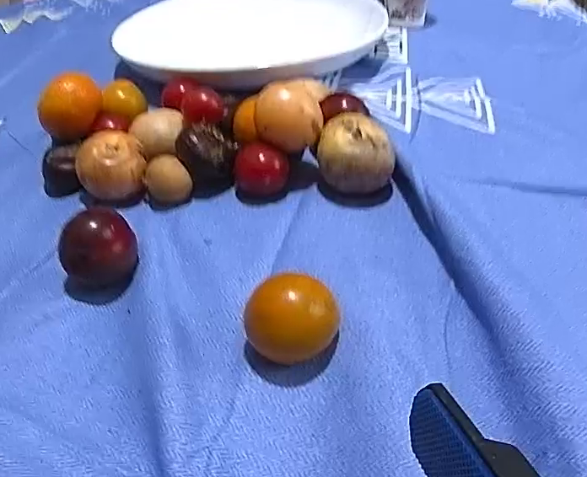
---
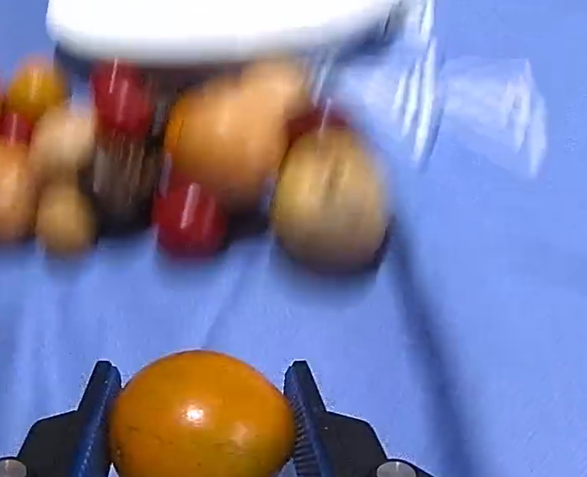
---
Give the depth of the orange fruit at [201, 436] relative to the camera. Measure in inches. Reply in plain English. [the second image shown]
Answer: 3.7 in, roughly.
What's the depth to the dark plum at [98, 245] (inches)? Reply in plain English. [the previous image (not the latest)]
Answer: About 9.6 in.
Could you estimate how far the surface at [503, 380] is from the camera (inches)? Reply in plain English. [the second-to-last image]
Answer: 8.1 in from the camera.
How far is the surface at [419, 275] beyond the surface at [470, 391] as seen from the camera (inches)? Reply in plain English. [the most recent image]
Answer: About 1.3 in.
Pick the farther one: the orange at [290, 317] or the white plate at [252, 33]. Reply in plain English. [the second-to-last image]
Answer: The white plate lies farther out.
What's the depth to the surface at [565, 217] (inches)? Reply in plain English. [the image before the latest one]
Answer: Estimated at 10.7 in.
